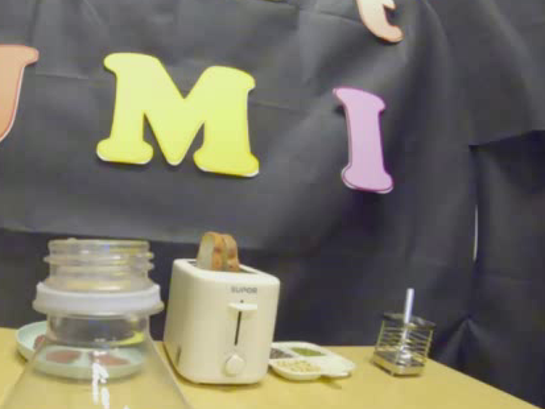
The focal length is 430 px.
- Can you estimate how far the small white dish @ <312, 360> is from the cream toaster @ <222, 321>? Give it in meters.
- ~0.228 m
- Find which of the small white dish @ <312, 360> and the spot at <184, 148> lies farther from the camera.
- Farther: the spot at <184, 148>
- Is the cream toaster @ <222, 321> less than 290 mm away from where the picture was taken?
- no
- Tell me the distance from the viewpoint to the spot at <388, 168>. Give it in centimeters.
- Maybe 107.3 cm.
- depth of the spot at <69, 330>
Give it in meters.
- The depth is 0.092 m.
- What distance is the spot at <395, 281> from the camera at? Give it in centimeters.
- Roughly 104.7 cm.
